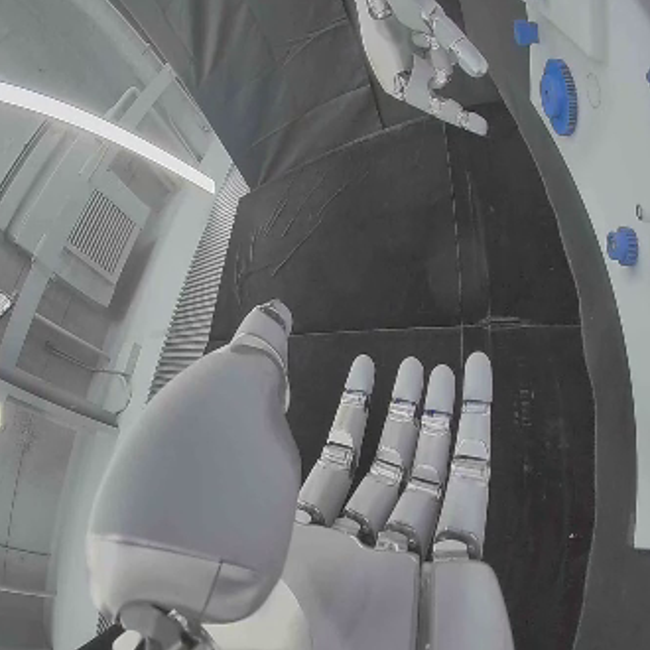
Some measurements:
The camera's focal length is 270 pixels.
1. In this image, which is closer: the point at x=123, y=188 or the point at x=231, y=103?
The point at x=231, y=103
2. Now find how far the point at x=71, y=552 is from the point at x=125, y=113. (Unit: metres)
2.69 meters
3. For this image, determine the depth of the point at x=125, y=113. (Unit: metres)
1.45 meters
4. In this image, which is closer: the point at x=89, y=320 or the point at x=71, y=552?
The point at x=71, y=552
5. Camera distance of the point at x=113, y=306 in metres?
1.81 meters
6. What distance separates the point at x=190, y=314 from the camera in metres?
1.44 meters
